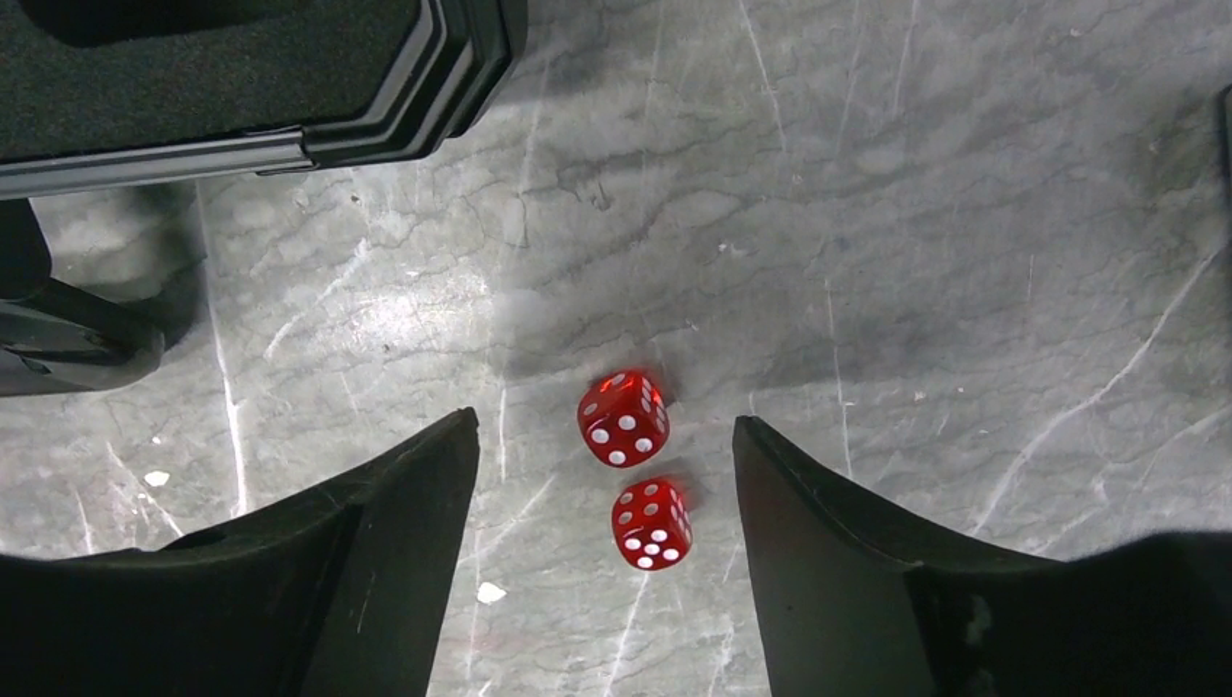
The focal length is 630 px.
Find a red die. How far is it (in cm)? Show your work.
Location: (622, 414)
Endpoints: (603, 379), (644, 461)
Size in pixels = √((644 - 603)² + (461 - 379)²) = 92 px
Real size ≈ 2.2 cm
Depth = focal length · real size / size in pixels = 630 · 2.2 / 92 = 15.1 cm
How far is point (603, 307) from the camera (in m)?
0.155
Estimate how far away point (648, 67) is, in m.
0.128
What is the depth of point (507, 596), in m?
0.207
